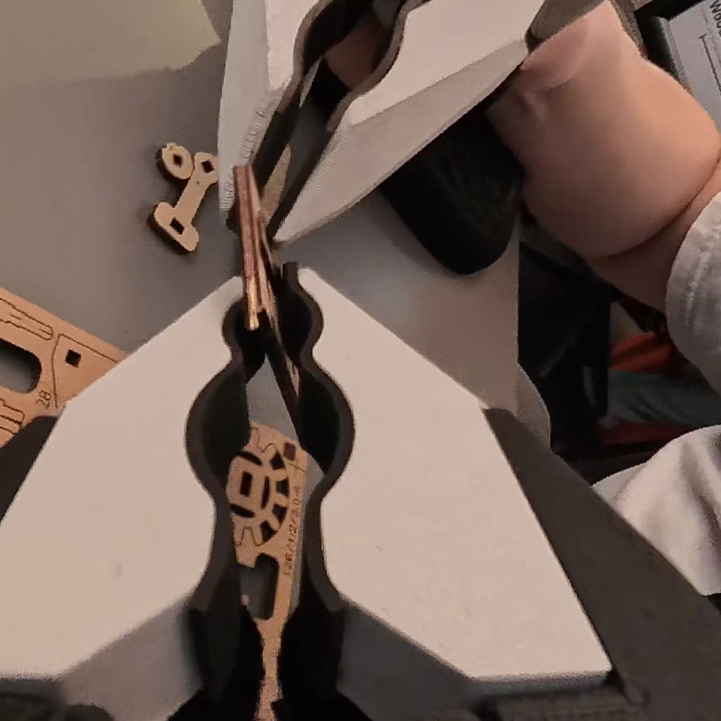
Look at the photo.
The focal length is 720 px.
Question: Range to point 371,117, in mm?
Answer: Approx. 132 millimetres

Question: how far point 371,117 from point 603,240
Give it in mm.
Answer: Approx. 306 millimetres

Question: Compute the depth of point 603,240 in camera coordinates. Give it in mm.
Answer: Approx. 408 millimetres

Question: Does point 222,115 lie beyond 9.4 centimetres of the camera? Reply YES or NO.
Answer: YES

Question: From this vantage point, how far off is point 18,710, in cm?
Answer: Approx. 6.0 centimetres

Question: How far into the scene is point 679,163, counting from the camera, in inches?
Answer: Approx. 15.0 inches

